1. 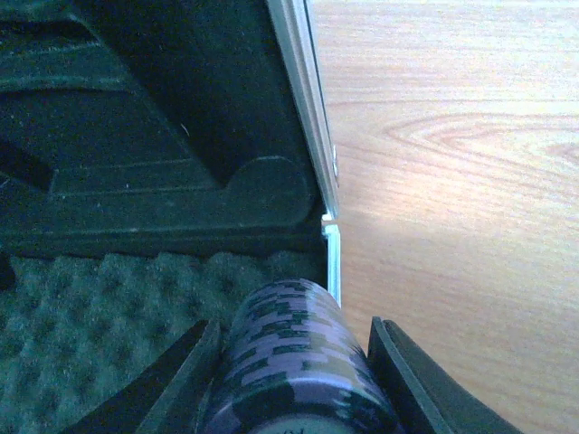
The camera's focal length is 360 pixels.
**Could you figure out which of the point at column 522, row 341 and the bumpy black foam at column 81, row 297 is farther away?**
The bumpy black foam at column 81, row 297

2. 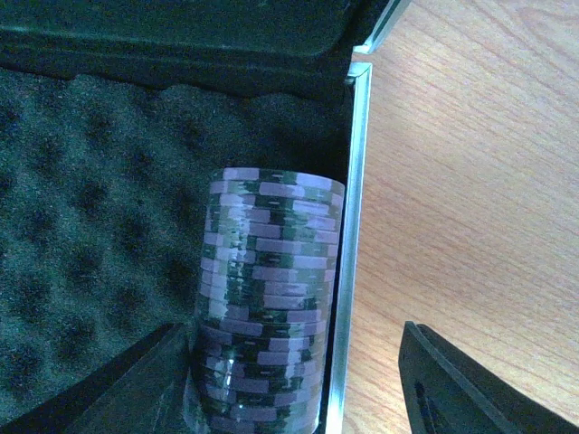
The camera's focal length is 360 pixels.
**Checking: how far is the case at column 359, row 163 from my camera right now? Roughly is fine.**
10 cm

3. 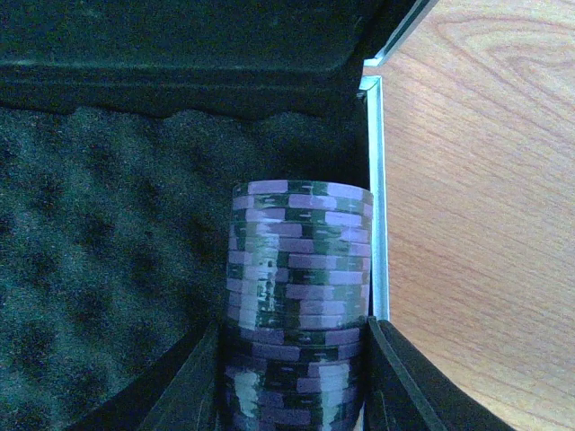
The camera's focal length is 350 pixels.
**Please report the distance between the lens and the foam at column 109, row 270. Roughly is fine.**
11 cm

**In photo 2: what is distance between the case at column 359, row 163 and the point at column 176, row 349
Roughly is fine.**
7 cm

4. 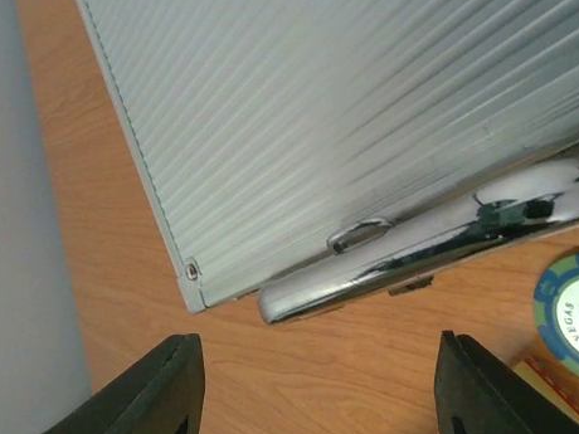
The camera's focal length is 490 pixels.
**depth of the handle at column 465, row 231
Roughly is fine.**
9 cm

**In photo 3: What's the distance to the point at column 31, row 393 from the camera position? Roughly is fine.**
11 cm

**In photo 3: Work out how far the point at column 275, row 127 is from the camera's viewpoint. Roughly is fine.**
12 cm

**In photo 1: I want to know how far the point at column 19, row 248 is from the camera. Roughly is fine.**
20 cm

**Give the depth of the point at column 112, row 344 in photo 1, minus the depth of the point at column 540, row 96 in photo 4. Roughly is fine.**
10 cm

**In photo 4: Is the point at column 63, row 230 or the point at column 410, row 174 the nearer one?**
The point at column 410, row 174

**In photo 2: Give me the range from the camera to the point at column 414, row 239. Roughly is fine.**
14 cm

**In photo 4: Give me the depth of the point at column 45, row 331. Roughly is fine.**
57 cm

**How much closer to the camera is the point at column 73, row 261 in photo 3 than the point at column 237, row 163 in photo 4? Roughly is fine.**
3 cm

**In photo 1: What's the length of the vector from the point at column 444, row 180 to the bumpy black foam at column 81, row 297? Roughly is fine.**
22 cm

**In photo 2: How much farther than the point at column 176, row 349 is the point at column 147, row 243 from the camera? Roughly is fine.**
4 cm

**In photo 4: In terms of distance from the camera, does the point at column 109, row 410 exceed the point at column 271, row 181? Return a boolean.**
False

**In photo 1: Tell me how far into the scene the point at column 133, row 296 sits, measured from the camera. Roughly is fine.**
19 cm

